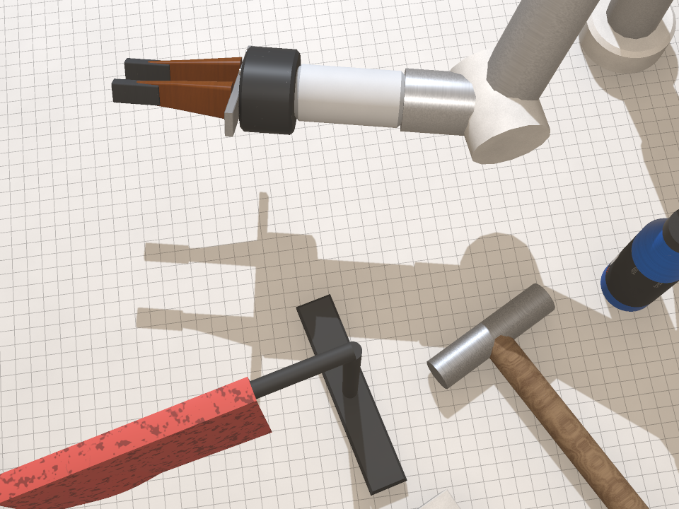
How much is the distance from the point at x=429, y=112 to the hammer near x=534, y=389? -> The actual distance between the point at x=429, y=112 and the hammer near x=534, y=389 is close to 23.0 cm.
Depth estimate for the point at x=429, y=112, please. -> The point at x=429, y=112 is at a depth of 65.7 cm.
Along the viewing direction, how far away is the hammer near x=534, y=389? -> The hammer near x=534, y=389 appears at a camera distance of 70.7 cm.
How far away does the point at x=160, y=478 sit from the point where this was shot? -> The point at x=160, y=478 lies at roughly 71.0 cm from the camera.
From where the camera is, is the point at x=565, y=444 the more distant one compared to the point at x=119, y=445? -> yep
distance camera the point at x=124, y=433 -> The image puts the point at x=124, y=433 at a depth of 55.3 cm.
Tell me the distance from the viewpoint to the point at x=560, y=41. -> From the lens, the point at x=560, y=41 is about 61.8 cm away.
How far is the point at x=520, y=346 from where the picture was taken? -> The camera sees the point at x=520, y=346 at a depth of 74.3 cm.
